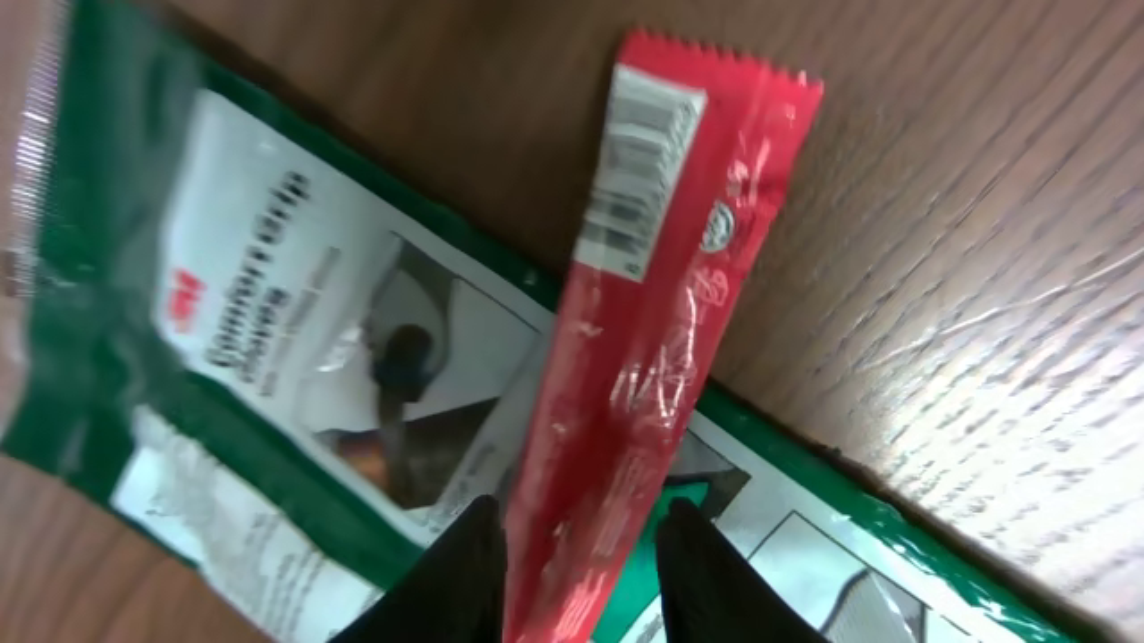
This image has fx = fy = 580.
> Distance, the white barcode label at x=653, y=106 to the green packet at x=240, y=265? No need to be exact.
92 millimetres.
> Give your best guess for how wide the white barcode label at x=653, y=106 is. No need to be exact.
13 millimetres.
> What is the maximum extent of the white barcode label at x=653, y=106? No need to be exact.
31 millimetres.
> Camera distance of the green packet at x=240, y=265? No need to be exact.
124 millimetres.
